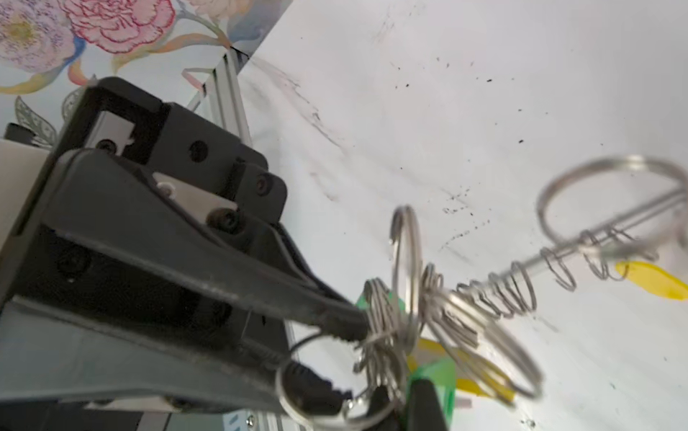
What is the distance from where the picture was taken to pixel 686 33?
0.258 metres

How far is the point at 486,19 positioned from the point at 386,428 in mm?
355

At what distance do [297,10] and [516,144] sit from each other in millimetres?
359

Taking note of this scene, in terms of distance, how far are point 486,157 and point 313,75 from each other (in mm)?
251

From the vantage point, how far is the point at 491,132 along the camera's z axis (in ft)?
1.157

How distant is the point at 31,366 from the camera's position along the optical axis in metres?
0.117

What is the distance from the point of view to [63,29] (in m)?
0.616

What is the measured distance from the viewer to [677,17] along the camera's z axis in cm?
26.2

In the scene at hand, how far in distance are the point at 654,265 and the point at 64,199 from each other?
11.06 inches

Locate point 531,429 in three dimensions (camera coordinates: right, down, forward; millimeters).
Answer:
(117, 121, 307)

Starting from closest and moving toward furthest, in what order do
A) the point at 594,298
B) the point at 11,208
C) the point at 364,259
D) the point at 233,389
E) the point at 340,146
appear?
the point at 233,389, the point at 11,208, the point at 594,298, the point at 364,259, the point at 340,146

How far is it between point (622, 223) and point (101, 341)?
27.4 centimetres

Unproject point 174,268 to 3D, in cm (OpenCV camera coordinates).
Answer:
(-3.5, 0.9, 11.1)

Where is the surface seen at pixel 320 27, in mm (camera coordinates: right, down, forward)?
(-26, -205, 537)

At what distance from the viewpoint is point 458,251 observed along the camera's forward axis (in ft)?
1.190

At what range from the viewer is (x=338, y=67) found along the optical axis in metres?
0.501

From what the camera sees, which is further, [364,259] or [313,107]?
[313,107]

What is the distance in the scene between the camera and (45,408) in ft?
0.450

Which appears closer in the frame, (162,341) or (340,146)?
(162,341)

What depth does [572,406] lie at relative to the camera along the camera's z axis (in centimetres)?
29.0

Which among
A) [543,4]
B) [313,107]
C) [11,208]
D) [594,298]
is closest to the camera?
[11,208]

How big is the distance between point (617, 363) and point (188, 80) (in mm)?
647

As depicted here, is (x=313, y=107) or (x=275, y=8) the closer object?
(x=313, y=107)
